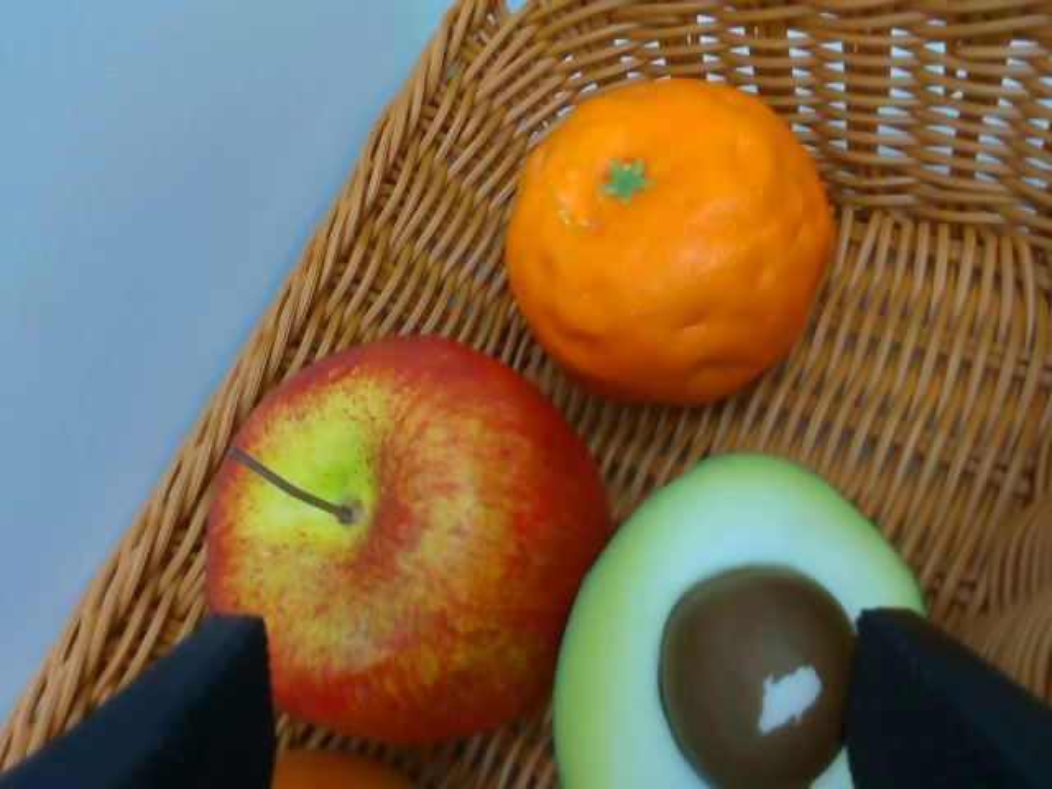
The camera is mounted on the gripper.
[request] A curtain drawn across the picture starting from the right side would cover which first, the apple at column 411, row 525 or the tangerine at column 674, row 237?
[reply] the tangerine
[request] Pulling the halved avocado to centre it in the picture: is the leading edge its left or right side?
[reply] left
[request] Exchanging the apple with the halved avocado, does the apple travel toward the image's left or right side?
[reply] right
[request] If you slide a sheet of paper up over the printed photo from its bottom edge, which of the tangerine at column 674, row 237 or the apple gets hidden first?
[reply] the apple
